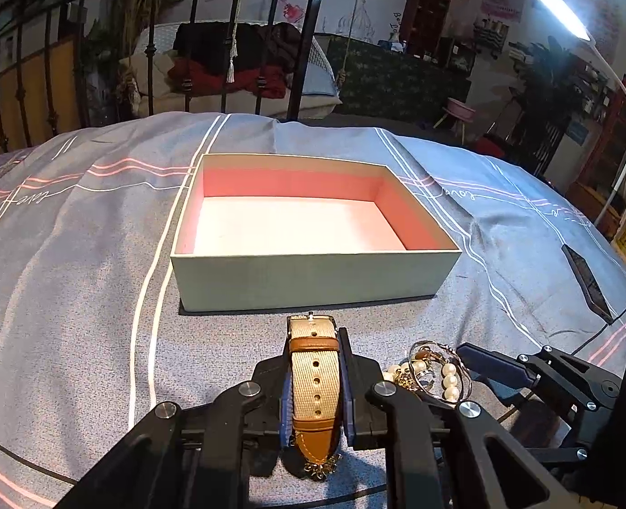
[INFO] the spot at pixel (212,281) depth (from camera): 6 in
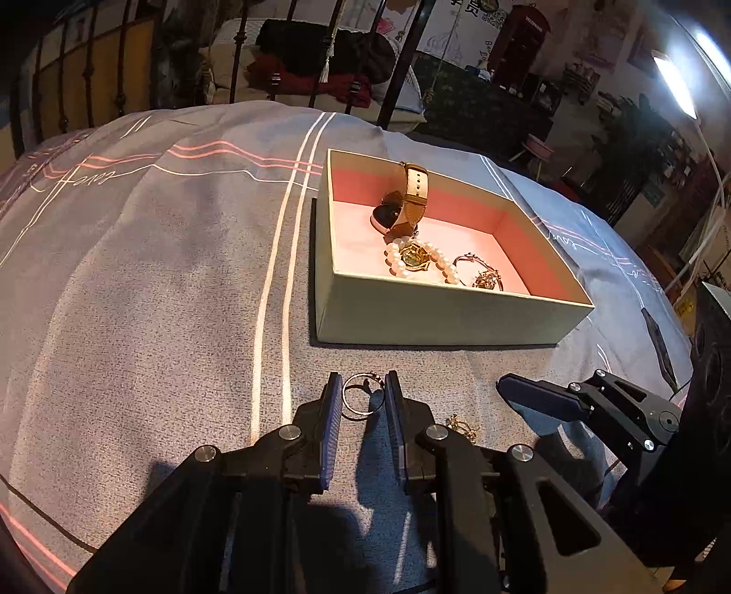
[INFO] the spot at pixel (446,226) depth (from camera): 10 in
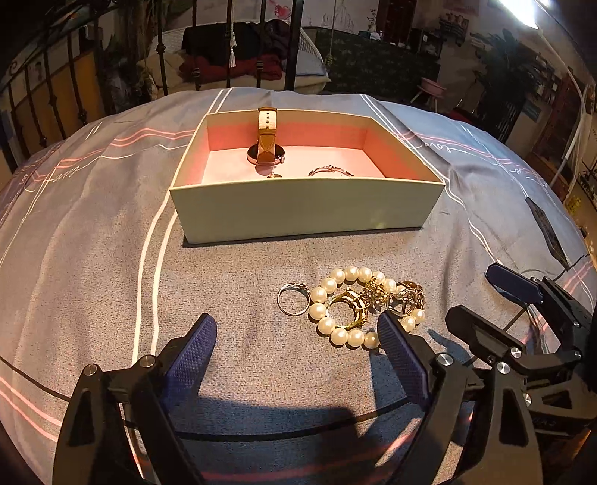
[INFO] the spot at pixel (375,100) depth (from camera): 16 in
